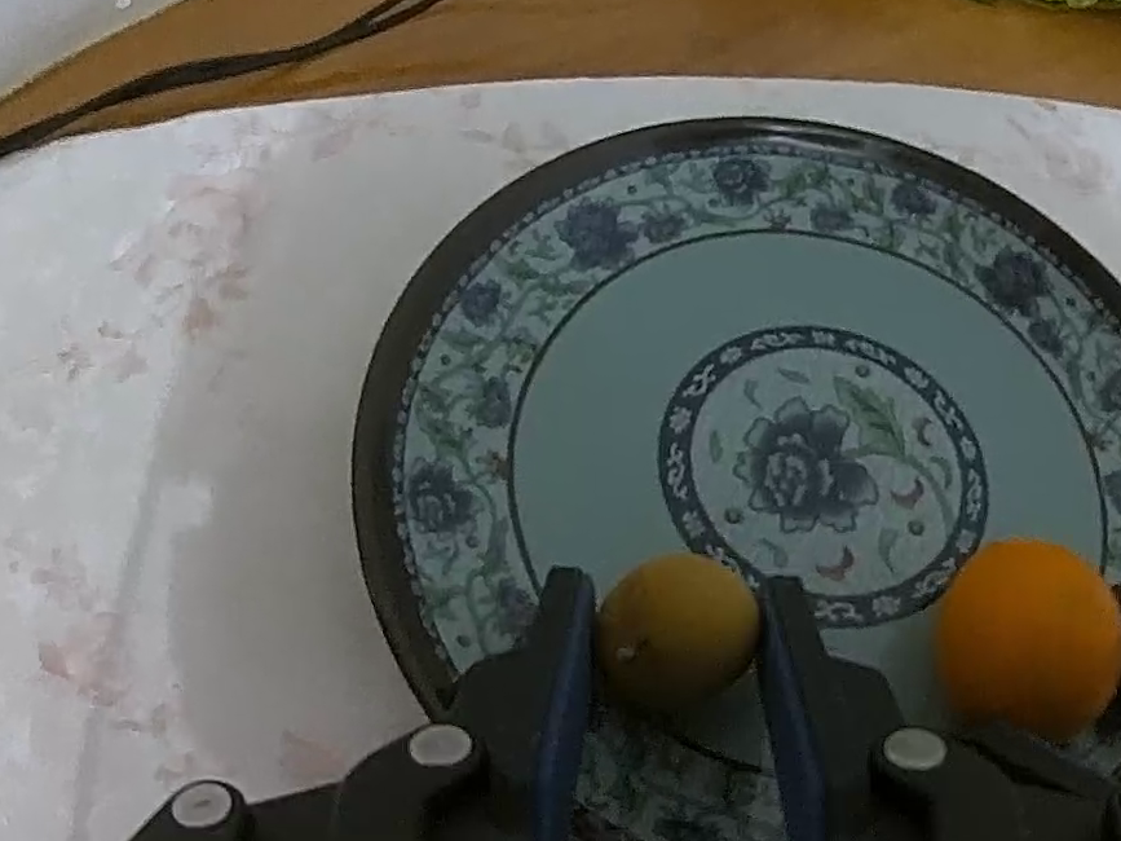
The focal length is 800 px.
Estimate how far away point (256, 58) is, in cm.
22.9
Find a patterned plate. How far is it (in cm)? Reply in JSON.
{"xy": [812, 353], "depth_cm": 16.8}
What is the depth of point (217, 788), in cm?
6.6
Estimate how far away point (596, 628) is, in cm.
11.4
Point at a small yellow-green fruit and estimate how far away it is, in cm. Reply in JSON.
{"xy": [675, 633], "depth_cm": 10.9}
